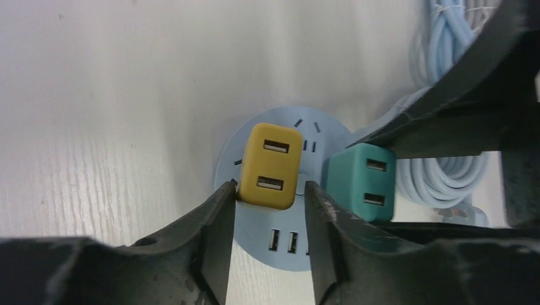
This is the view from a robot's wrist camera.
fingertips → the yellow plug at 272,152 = 0.027 m
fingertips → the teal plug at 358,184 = 0.046 m
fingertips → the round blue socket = 0.036 m
